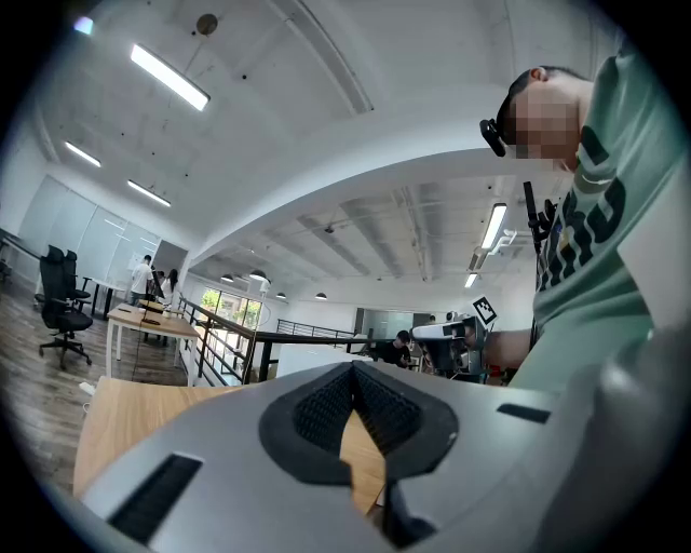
the spot at pixel x=476, y=220 distance to camera: 8.7 feet
distance the spot at pixel x=476, y=220 to the spot at pixel x=212, y=193: 19.9 feet
the spot at pixel x=452, y=320 to the spot at pixel x=476, y=262 straight line: 12.1 feet
the spot at pixel x=472, y=170 distance from lens: 2.5 feet
closer to viewer the spot at pixel x=452, y=320 vs the spot at pixel x=212, y=193: The spot at pixel x=452, y=320
